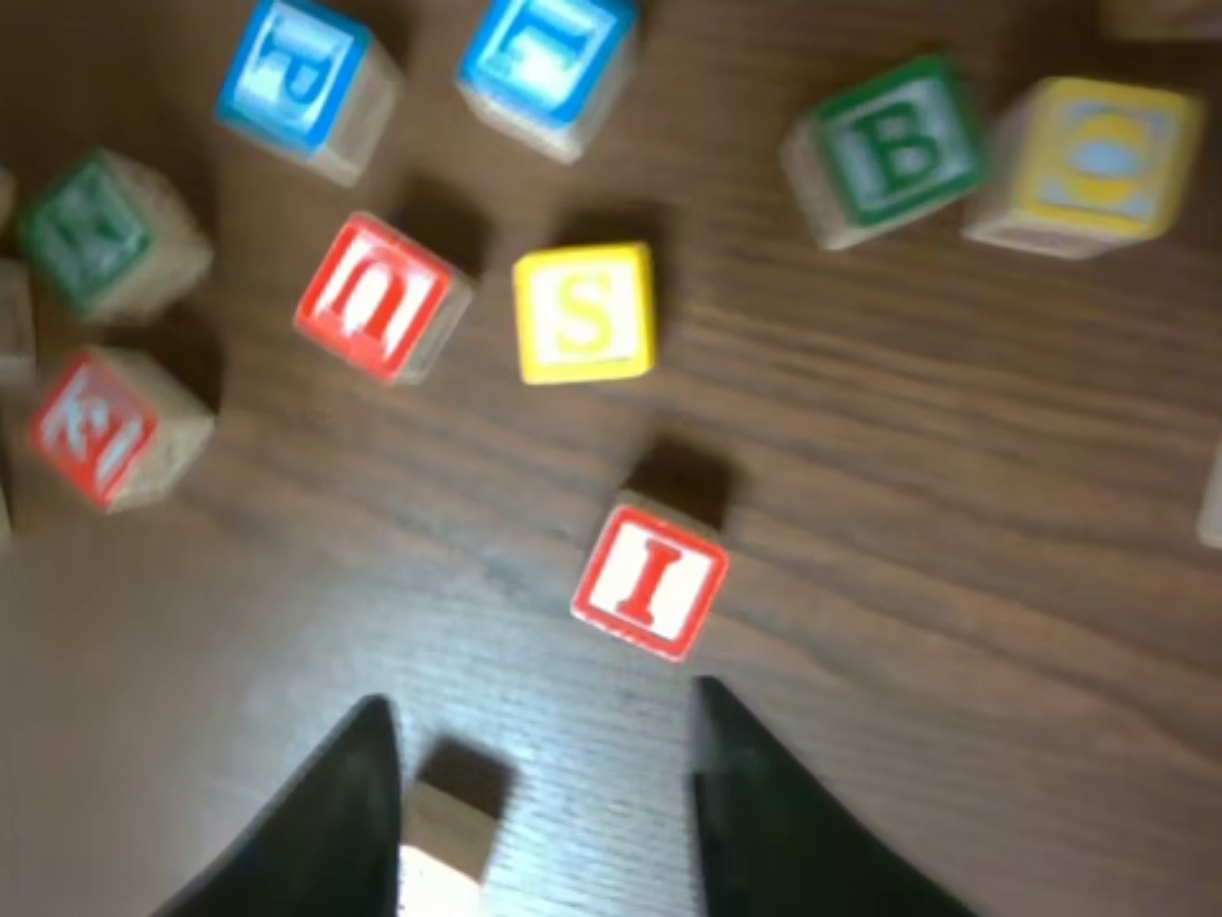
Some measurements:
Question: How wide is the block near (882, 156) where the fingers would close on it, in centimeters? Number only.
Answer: 4.2

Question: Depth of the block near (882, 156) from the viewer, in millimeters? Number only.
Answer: 180

